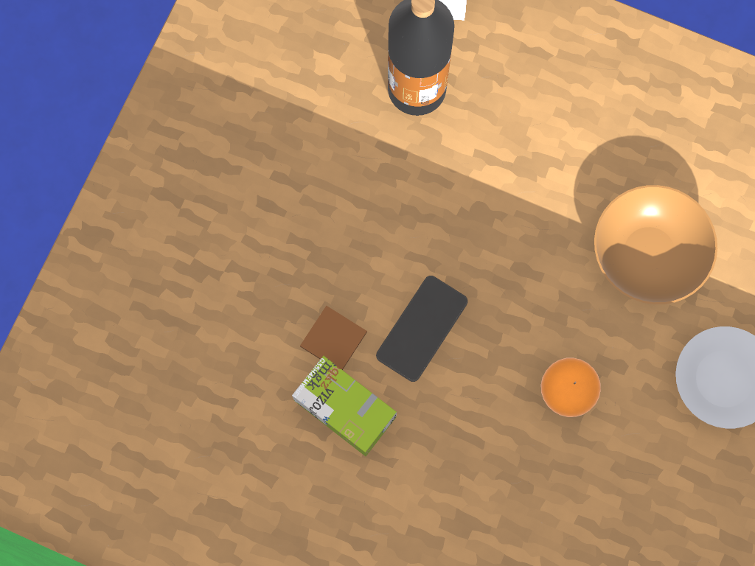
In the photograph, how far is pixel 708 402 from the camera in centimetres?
196.0

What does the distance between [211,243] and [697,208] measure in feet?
2.31

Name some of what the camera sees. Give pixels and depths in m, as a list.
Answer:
- phone (422,328): 1.980 m
- bowl (655,245): 2.010 m

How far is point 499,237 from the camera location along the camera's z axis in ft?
6.62

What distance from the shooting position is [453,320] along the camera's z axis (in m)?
1.98

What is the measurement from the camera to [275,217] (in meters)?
2.02

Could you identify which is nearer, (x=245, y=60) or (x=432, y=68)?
(x=432, y=68)

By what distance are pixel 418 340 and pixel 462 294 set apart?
0.09 metres

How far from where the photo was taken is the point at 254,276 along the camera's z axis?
200.6cm

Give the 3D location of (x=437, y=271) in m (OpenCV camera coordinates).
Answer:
(0.087, -0.017, 2.007)

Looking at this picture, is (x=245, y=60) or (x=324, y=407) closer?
(x=324, y=407)

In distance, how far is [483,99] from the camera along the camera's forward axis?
2.06 metres

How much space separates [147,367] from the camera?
1.98 metres

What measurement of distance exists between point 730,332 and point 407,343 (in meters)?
0.46

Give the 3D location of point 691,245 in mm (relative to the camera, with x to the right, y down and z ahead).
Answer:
(454, -55, 2000)

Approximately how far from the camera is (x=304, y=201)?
2.03 metres

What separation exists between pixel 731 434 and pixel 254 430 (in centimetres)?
67.4
